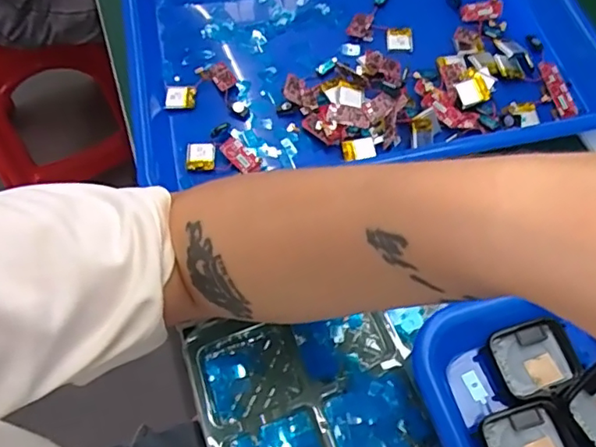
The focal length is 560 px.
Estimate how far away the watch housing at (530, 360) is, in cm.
28.6
